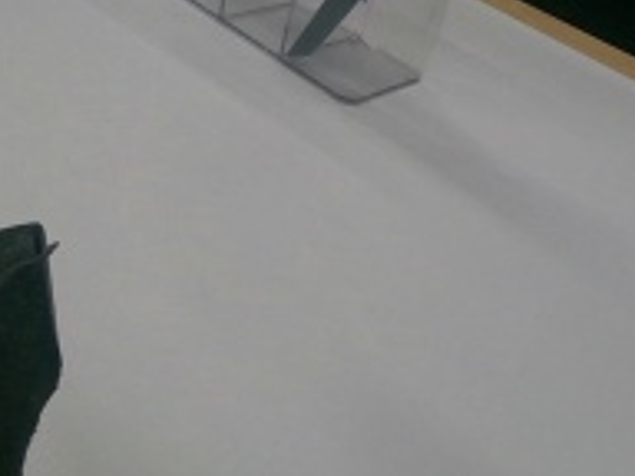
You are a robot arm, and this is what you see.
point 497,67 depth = 38 cm
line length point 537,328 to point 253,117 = 13 cm
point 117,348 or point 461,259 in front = point 117,348
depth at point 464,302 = 23 cm
